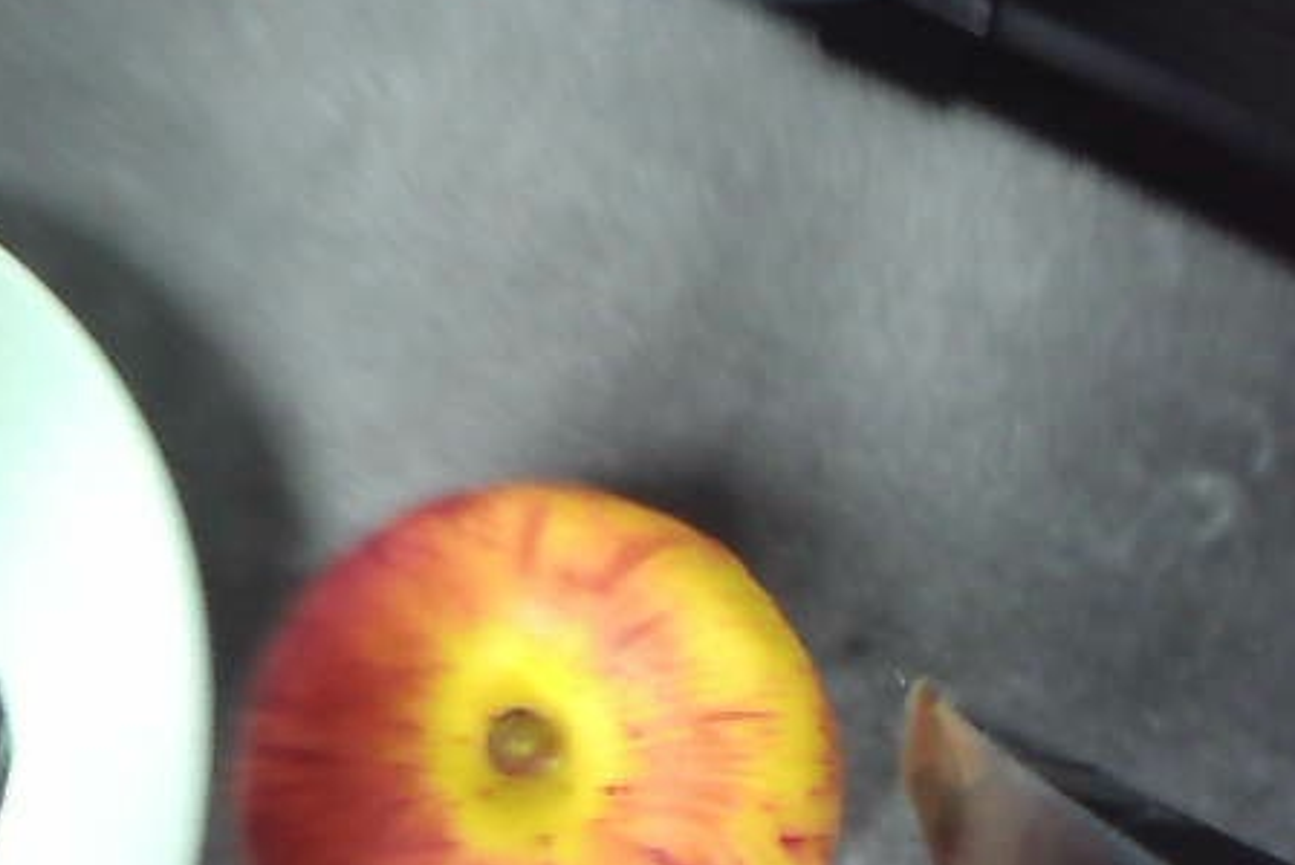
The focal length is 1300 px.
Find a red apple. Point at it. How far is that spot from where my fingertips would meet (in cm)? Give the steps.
Where the fingertips would meet: at (464, 718), depth ~ 13.4 cm
Red apple: at (541, 773), depth ~ 13.8 cm
Ahead = object depth - fingertip depth = 13.8 - 13.4 = 0.4 cm
Right of the fingertips ~ 0.8 cm
Down from the fingertips ~ 0.7 cm
Total distance = sqrt(ahead**2 + right**2 + down**2) = sqrt(0.4**2 + 0.8**2 + 0.7**2) = 1.1 cm
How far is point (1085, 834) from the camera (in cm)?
10.4
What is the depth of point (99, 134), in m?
0.232
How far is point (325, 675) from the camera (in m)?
0.144
